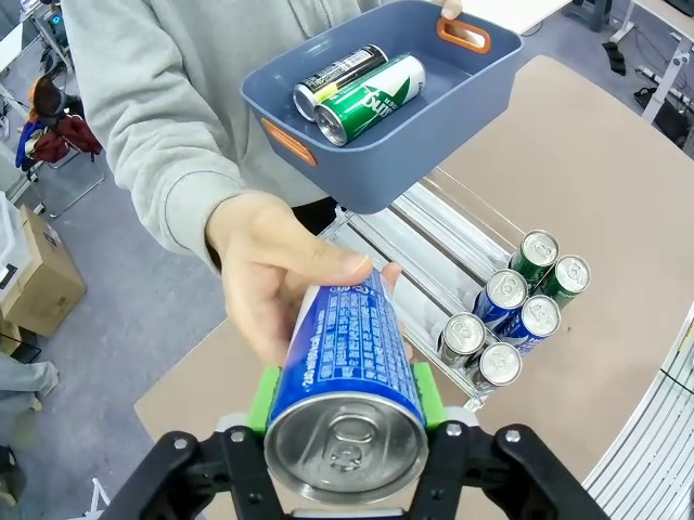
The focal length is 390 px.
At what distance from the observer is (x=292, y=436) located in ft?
0.334

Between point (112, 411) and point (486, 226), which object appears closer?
point (486, 226)

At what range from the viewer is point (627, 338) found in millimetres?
522

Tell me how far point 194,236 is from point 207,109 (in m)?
0.213

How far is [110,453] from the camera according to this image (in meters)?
1.374

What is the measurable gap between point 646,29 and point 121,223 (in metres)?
4.071

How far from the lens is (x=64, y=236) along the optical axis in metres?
1.921

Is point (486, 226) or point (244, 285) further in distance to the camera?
point (486, 226)

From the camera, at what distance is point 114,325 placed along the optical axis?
1629 mm

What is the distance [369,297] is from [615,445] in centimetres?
72.9

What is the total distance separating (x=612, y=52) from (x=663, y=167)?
209.1cm

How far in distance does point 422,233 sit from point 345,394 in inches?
22.20

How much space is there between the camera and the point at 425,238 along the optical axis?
0.637 m

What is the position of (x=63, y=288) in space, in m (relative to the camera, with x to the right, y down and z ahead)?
(-1.434, 0.132, 1.592)

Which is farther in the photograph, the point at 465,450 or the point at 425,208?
the point at 425,208

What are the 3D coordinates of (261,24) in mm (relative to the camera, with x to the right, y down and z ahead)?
(-106, -291, 408)

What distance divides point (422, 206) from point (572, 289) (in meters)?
0.302

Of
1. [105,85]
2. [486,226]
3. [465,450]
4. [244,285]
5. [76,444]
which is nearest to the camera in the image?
[465,450]

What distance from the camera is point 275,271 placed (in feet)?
0.758

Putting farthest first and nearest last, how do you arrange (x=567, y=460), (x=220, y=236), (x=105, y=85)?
(x=567, y=460) → (x=105, y=85) → (x=220, y=236)

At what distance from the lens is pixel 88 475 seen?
1335 millimetres

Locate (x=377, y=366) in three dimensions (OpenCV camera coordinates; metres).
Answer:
(0.008, 0.030, 0.111)

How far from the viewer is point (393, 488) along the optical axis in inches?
4.26
